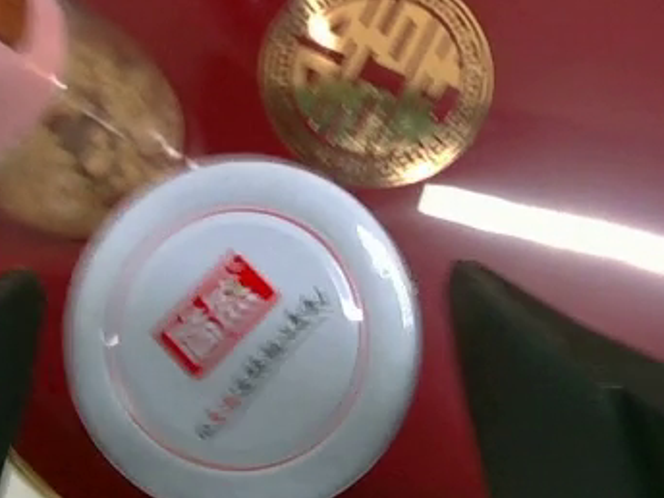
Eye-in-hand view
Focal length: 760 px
foreground pick, the gold emblem located at (x=377, y=74) vs the white-capped jar located at (x=242, y=332)	the white-capped jar
foreground pick, the tray located at (x=612, y=4) vs the spot at pixel (x=294, y=458)	the spot at pixel (x=294, y=458)
foreground pick, the spot at pixel (x=145, y=371) vs the spot at pixel (x=363, y=172)	the spot at pixel (x=145, y=371)
foreground pick, the spot at pixel (x=491, y=257) vs the spot at pixel (x=454, y=315)	the spot at pixel (x=454, y=315)
foreground pick, the spot at pixel (x=234, y=74) vs the spot at pixel (x=280, y=356)	the spot at pixel (x=280, y=356)
the tray located at (x=612, y=4) ↔ the gold emblem located at (x=377, y=74) distance	74 millimeters
